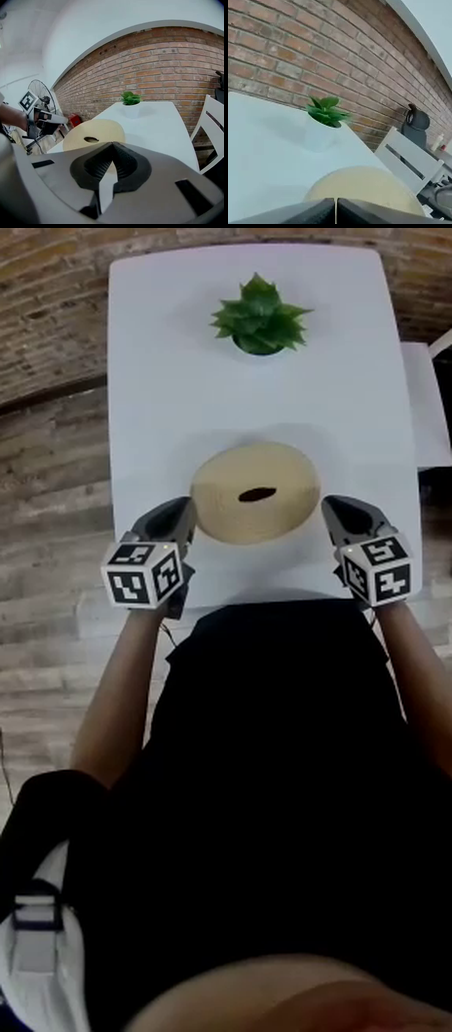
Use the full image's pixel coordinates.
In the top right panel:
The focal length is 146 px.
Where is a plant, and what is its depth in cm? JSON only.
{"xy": [325, 112], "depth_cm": 39.6}
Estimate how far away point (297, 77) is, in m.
0.643
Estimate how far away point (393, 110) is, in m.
1.066
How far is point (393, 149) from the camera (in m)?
0.861
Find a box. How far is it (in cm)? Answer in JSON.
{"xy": [376, 184], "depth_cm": 22.1}
